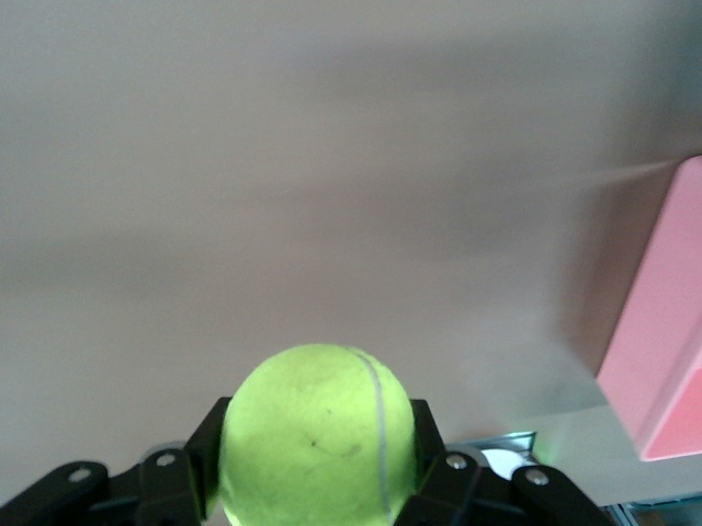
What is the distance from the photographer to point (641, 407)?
461 mm

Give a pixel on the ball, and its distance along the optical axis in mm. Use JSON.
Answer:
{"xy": [318, 433], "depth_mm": 115}

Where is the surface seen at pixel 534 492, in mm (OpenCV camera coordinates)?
(43, 54, 99)

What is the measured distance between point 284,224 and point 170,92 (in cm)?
12.7

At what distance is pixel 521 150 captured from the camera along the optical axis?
345mm

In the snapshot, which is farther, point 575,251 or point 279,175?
point 575,251

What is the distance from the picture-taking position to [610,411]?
0.574 metres

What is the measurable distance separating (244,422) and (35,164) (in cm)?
29.4

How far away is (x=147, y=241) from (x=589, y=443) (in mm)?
643

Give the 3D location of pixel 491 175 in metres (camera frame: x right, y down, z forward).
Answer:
(0.116, -0.074, 0.355)

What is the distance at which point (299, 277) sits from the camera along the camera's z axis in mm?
388

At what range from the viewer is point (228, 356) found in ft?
1.415

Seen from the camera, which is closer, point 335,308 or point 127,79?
point 127,79

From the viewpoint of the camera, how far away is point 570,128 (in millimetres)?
339

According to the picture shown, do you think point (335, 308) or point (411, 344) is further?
point (411, 344)

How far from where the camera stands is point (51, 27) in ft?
0.856

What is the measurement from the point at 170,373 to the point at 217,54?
0.311 metres

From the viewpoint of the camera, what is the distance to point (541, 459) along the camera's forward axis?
24.60 inches
